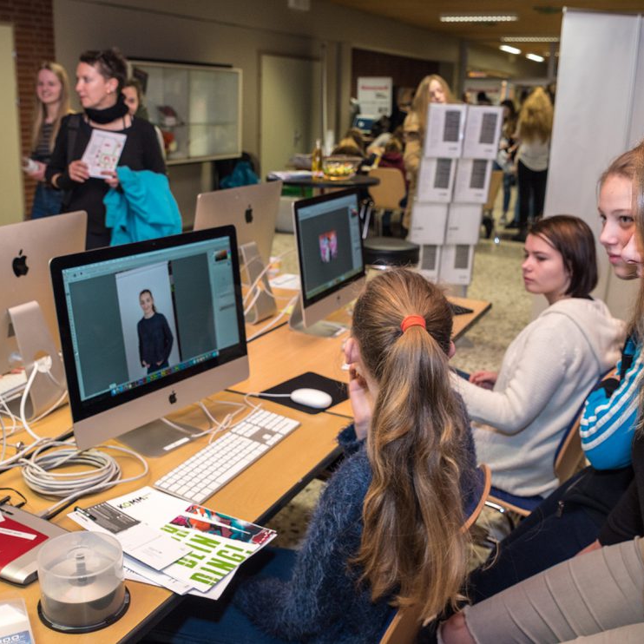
Measured point to point, the white apple keyboard @ (226, 456) and the woman holding paper @ (99, 145) are 196 centimeters apart.
The camera is separated from the computer monitor @ (148, 333) by 197 centimeters.
Given the white apple keyboard @ (226, 456) and the woman holding paper @ (99, 145), the farther one from the lens is the woman holding paper.
In camera coordinates, the point at (593, 156) has a depth of 457 centimeters.
Between the point at (401, 549) and the point at (569, 380), the lens is nearest to the point at (401, 549).
